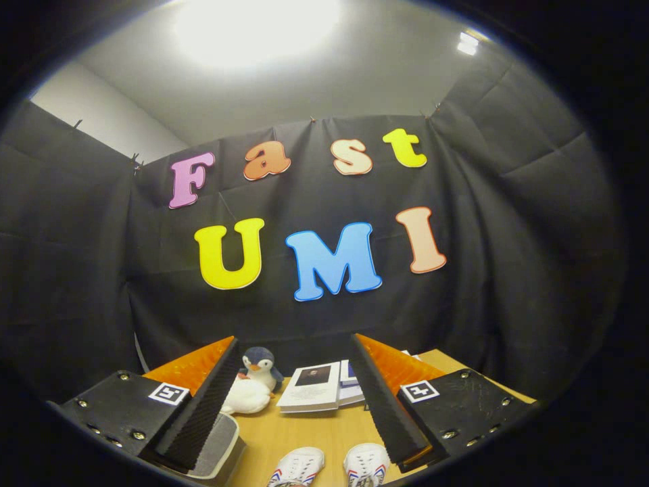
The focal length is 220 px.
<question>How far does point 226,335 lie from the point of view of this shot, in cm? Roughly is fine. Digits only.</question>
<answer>82</answer>
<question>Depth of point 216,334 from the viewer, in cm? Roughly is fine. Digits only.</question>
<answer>82</answer>
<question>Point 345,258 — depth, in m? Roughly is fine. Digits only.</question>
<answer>0.91</answer>
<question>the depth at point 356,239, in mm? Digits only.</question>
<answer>928</answer>
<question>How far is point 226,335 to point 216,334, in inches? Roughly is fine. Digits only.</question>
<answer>2</answer>
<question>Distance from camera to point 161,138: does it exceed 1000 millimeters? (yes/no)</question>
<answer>Yes</answer>
